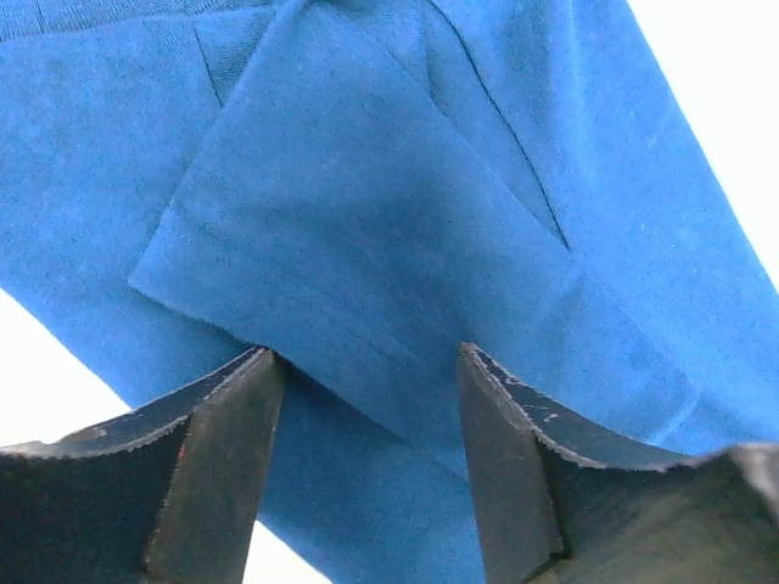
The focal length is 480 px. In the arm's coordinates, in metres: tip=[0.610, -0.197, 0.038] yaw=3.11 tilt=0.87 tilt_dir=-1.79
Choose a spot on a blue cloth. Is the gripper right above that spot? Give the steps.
Blue cloth: at (356, 187)
Where the gripper would land: (365, 348)
Offset right in the picture ≈ -0.004 m
Offset up in the picture ≈ 0.052 m
Picture right, in the arm's axes = (cos(yaw), sin(yaw)) = (cos(3.11), sin(3.11)) = (-1.000, 0.032)
Picture up, in the arm's axes = (-sin(yaw), cos(yaw)) = (-0.032, -1.000)
Move = offset right × picture right + offset up × picture up = -0.004 × (-1.000, 0.032) + 0.052 × (-0.032, -1.000) = (0.002, -0.052) m
Target = tip + move = (0.610, -0.197) + (0.002, -0.052) = (0.612, -0.249) m
Distance to move = √(0.002² + (-0.052)²) = 0.052 m
Lined up (within 0.02 m)? 0.052 ≥ 0.02, so no
